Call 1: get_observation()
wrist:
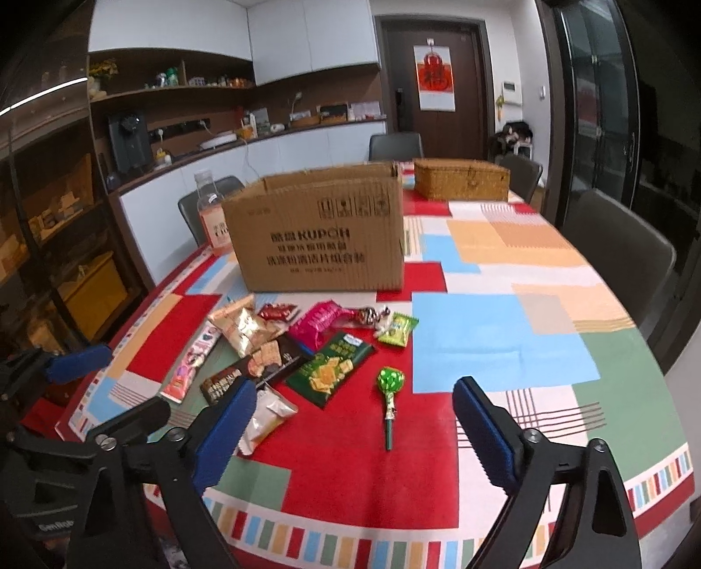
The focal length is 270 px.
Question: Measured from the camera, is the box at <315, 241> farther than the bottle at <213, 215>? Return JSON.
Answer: {"result": false}

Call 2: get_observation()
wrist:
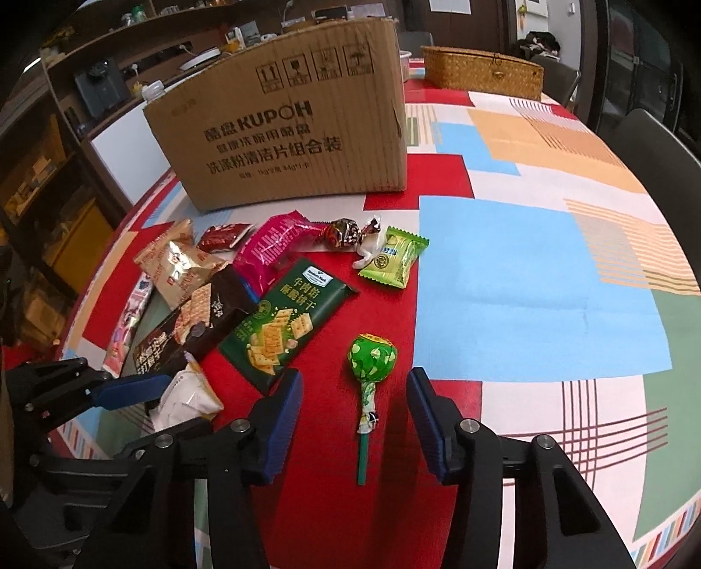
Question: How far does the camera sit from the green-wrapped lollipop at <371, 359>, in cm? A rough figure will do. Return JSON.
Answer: {"result_cm": 13}

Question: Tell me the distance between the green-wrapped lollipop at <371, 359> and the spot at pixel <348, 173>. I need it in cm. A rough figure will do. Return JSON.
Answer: {"result_cm": 16}

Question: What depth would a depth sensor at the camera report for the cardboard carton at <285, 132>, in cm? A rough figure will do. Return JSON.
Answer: {"result_cm": 18}

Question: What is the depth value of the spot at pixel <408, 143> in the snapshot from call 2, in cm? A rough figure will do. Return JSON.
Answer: {"result_cm": 27}

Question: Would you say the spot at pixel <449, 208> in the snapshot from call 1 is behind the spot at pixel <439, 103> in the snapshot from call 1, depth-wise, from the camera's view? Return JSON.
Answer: {"result": false}

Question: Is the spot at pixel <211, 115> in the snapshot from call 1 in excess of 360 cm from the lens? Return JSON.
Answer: {"result": false}

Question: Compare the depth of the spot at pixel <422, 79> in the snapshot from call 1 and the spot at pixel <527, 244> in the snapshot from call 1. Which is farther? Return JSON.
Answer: {"result": "spot at pixel <422, 79> in the snapshot from call 1"}

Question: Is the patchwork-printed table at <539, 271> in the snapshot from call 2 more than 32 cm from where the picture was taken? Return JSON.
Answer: {"result": false}

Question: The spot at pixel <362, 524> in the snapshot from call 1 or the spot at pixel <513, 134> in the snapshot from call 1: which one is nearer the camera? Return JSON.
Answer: {"result": "spot at pixel <362, 524> in the snapshot from call 1"}

